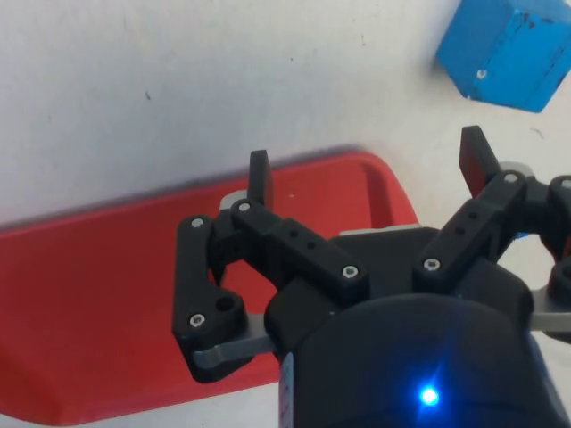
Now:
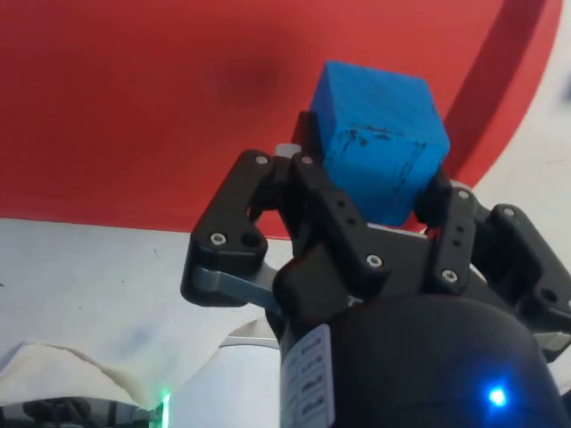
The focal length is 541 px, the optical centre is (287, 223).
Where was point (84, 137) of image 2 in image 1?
[122, 361]
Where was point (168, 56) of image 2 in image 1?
[146, 307]
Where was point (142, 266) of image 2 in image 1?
[208, 412]
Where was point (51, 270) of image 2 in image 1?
out of view
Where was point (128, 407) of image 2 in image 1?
out of view
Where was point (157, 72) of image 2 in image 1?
[145, 316]
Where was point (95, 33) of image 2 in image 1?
[94, 313]
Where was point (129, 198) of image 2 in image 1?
[172, 381]
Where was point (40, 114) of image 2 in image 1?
[88, 359]
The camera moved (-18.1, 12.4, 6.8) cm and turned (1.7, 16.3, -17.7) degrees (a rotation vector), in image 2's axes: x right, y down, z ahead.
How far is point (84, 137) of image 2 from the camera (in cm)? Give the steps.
In image 1: (122, 361)
Lens distortion: small
With the camera's turn undone = (122, 361) rotated by (-1.7, -16.3, 17.7) degrees = (-113, 309)
Shift in x = -113 − 84 = -197 px
Pixels from centre = -113 − 287 = -400 px
Depth = (focal length × move right − pixels from centre × move ahead) / shift = (541 × (-18.1) − (-400) × 6.8) / (-197) = (-9792.1 − (-2720)) / (-197) = -7072.1 / (-197) = 35.9 cm
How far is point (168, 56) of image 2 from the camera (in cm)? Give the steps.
In image 1: (146, 307)
Lens distortion: small
With the camera's turn undone = (146, 307) rotated by (-1.7, -16.3, 17.7) degrees = (-61, 256)
Shift in x = -61 − 168 = -229 px
Pixels from centre = -61 − 287 = -348 px
Depth = (focal length × move right − pixels from centre × move ahead) / shift = (541 × (-18.1) − (-348) × 6.8) / (-229) = (-9792.1 − (-2366.4)) / (-229) = -7425.7 / (-229) = 32.4 cm
